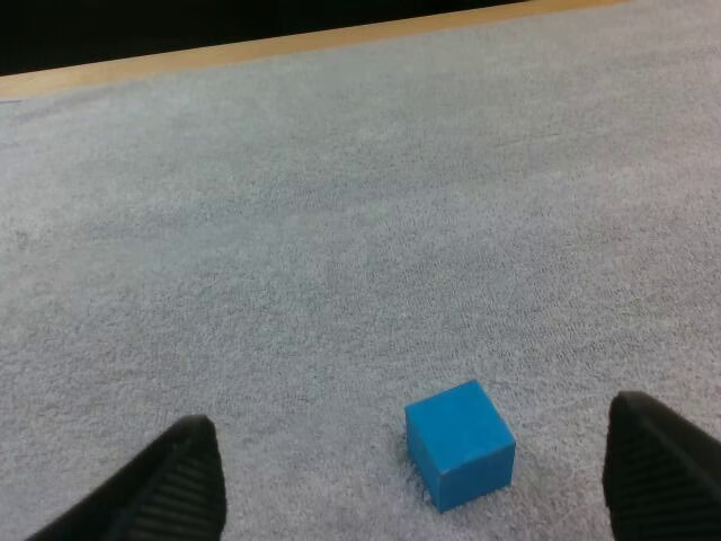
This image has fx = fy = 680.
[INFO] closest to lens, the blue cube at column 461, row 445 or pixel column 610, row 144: blue cube at column 461, row 445
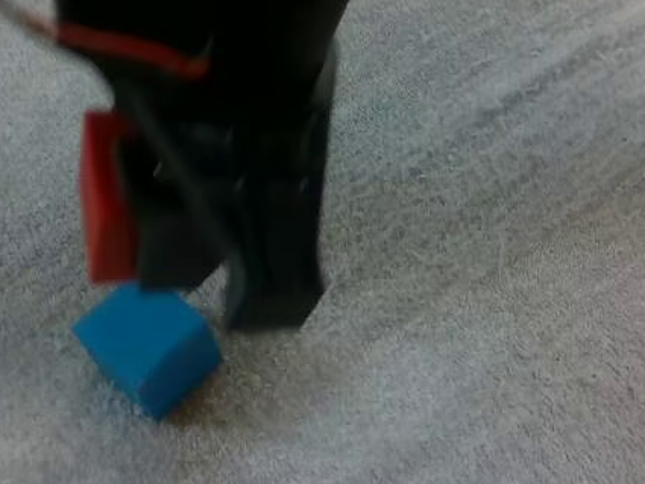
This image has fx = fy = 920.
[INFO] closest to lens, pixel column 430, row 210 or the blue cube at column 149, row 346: blue cube at column 149, row 346
